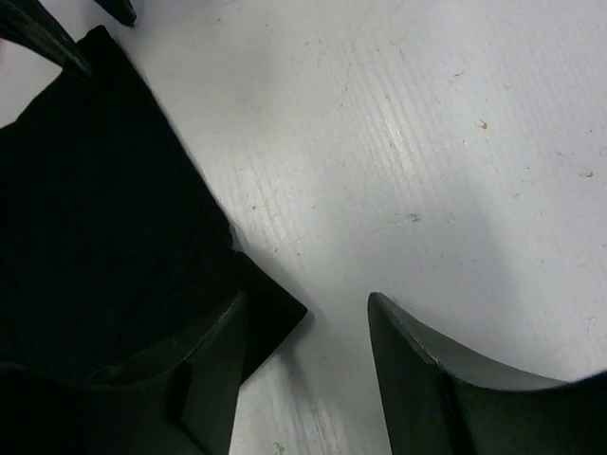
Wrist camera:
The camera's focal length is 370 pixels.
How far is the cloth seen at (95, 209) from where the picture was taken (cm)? 20.3 cm
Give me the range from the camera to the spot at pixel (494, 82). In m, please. 0.148 m
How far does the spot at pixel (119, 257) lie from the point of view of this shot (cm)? 19.4 cm
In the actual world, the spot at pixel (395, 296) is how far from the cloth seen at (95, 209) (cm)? 16.6 cm
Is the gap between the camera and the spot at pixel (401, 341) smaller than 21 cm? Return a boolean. True
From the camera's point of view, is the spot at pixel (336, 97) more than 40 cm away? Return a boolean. False
